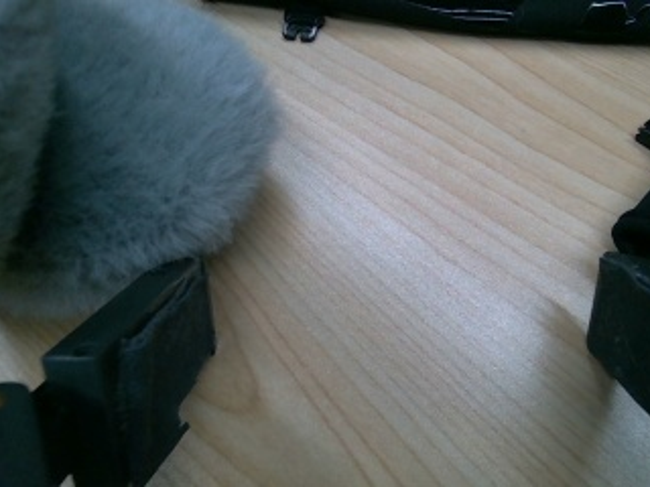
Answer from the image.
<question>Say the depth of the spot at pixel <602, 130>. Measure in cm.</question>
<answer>Close to 12.3 cm.</answer>
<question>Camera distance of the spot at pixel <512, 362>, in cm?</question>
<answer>Depth: 9.5 cm.</answer>
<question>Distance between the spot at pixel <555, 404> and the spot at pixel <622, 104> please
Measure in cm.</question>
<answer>Best guess: 9.5 cm.</answer>
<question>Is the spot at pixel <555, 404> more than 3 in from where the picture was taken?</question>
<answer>yes</answer>
